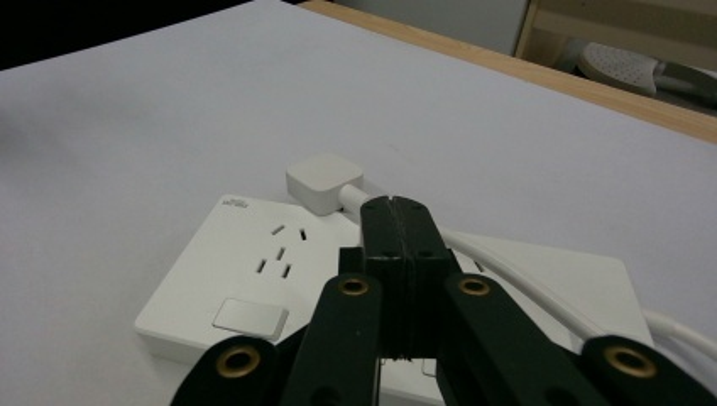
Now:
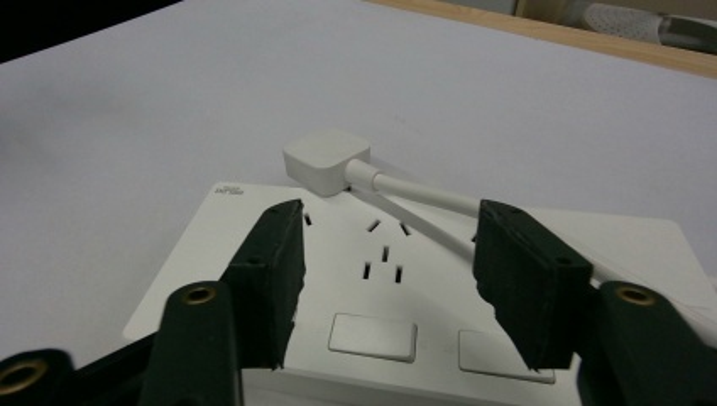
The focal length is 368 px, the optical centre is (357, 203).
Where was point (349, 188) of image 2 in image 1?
[341, 209]
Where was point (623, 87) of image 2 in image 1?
[598, 133]
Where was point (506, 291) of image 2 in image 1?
on the gripper
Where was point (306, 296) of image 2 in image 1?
[297, 302]
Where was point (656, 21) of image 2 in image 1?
[652, 63]
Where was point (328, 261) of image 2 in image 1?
[318, 273]
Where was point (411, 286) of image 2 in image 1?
hidden
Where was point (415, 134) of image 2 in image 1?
[406, 162]
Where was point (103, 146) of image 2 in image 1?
[120, 151]
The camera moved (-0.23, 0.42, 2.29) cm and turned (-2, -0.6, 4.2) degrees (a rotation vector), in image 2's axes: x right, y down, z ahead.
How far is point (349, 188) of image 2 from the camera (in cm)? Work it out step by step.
Match in image 1: (341, 209)
Lens distortion: small
With the camera's turn undone = (341, 209) rotated by (2, 0.6, -4.2) degrees = (345, 197)
Parallax in y = 197 - 188 = 9 px, too small to triangulate
Depth by eye ≈ 18.0 cm
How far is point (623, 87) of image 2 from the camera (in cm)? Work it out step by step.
Match in image 1: (598, 133)
Lens distortion: small
With the camera's turn undone = (598, 133) rotated by (2, 0.6, -4.2) degrees = (599, 101)
Parallax in x = 599 - 623 = -24 px
Pixels from centre = 599 - 357 = 242 px
Depth = (focal length × move right - pixels from centre × move ahead) / parallax = (368 × (-0.23) - 242 × 2.29) / (-24) = (-84.64 - 554.18) / (-24) = -638.82 / (-24) = 26.6 cm
